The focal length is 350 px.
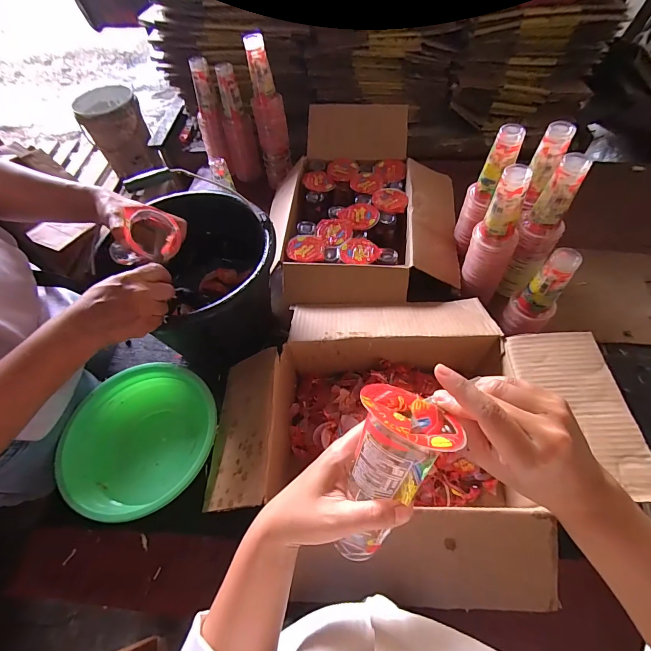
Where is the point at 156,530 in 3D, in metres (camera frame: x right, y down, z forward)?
(-0.252, 0.306, 0.525)

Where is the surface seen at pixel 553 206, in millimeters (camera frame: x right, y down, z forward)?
(364, -190, 559)

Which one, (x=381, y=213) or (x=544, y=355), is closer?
(x=544, y=355)

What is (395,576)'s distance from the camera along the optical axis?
411mm

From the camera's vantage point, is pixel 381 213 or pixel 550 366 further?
pixel 381 213

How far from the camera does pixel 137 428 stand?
578mm

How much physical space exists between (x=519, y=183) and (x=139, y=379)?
0.667m

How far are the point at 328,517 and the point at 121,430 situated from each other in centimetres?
47.6

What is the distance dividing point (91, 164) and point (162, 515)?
7.406ft

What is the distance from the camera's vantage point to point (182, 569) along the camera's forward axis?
0.505 m

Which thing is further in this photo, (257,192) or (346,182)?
(257,192)

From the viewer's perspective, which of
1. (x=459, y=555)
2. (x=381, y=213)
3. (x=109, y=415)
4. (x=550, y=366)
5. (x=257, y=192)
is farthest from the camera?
(x=257, y=192)

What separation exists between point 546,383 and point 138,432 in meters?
0.626

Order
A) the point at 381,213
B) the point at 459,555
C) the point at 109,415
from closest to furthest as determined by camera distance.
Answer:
the point at 459,555, the point at 109,415, the point at 381,213

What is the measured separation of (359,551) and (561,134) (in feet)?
2.154

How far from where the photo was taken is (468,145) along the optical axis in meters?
0.955

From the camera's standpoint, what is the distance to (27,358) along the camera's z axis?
359 mm

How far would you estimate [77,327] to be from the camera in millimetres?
394

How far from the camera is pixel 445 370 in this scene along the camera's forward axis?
226 mm

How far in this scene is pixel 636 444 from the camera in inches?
16.62

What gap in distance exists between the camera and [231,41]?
879 mm

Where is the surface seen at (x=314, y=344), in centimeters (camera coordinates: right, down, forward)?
(-1.7, 3.0, 55.6)

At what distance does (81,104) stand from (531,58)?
7.040 ft
